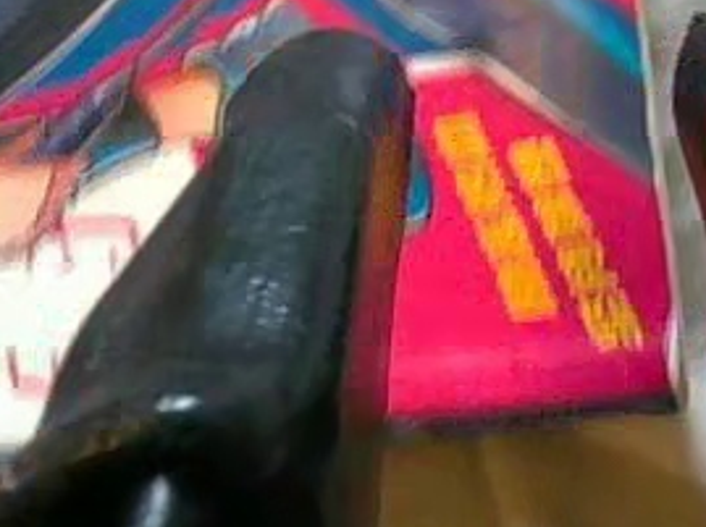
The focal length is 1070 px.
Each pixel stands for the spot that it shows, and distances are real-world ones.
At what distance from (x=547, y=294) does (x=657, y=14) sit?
0.145 ft

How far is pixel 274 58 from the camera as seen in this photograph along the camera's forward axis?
94 mm

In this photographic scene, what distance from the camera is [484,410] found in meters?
0.140

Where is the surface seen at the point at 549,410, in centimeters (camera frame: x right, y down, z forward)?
(2.6, 1.9, 13.8)

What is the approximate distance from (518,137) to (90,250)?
0.204 ft

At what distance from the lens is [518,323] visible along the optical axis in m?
0.140

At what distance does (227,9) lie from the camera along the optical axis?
0.163 meters

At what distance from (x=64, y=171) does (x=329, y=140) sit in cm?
9.7

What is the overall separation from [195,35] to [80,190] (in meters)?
0.029

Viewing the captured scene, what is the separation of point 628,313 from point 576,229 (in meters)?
0.013

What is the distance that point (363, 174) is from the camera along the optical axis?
2.90 inches

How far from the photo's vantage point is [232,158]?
7.4cm

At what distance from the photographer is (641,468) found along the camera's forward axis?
13.8cm

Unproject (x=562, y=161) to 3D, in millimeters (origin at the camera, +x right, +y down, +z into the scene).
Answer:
(29, -14, 142)

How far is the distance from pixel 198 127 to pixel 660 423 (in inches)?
3.07

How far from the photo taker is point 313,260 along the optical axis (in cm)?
6.5

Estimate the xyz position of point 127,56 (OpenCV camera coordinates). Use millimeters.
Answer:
(-34, -32, 166)

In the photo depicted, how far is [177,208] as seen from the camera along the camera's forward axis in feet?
0.240
